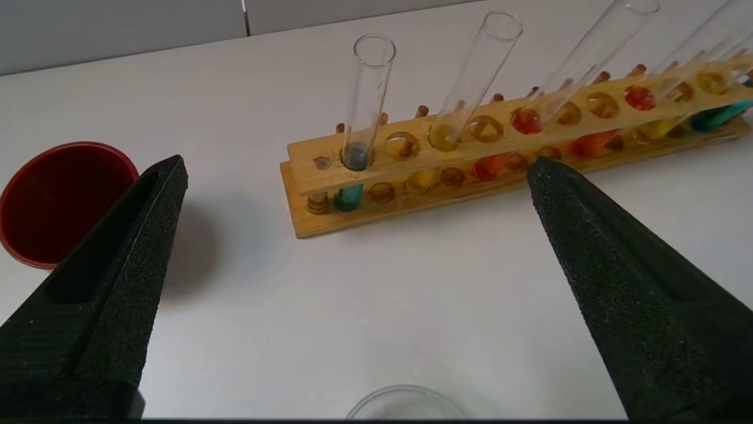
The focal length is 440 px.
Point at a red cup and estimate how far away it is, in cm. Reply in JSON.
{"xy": [72, 181], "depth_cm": 29.4}
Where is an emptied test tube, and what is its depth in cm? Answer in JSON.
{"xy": [372, 48], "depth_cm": 19.8}
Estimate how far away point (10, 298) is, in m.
0.322
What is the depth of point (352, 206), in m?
0.340
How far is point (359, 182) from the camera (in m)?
0.278
